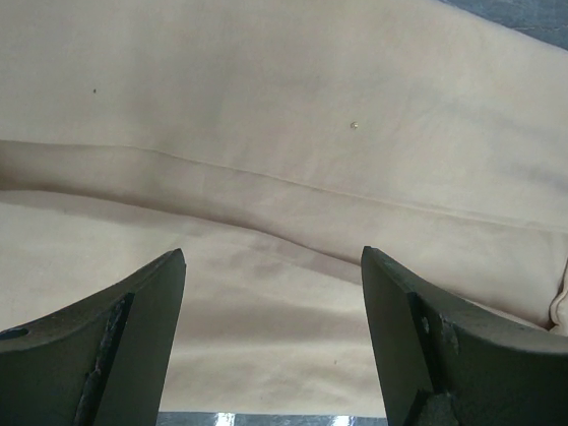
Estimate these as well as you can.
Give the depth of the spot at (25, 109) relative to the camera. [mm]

Somewhere near 173 millimetres.

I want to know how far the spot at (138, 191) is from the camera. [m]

0.198 metres from the camera.

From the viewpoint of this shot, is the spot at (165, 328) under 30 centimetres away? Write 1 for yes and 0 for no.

1

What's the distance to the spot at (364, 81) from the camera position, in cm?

That's 21.6 centimetres.

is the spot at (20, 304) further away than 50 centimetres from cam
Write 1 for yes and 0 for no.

0

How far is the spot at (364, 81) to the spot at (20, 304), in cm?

Best guess: 21.1 centimetres.

